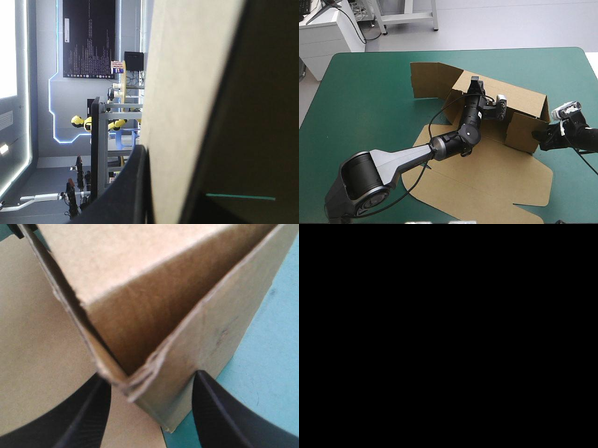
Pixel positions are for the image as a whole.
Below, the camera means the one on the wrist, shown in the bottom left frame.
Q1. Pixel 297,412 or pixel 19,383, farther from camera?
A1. pixel 19,383

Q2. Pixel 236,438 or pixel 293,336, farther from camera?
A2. pixel 293,336

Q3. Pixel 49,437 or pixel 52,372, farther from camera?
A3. pixel 52,372

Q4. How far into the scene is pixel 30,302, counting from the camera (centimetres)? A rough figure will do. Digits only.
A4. 32

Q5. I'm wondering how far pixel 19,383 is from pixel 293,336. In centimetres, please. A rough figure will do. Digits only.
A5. 31

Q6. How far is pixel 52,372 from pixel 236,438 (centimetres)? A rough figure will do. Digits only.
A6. 25

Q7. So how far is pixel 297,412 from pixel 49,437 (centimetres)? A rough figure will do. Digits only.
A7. 22

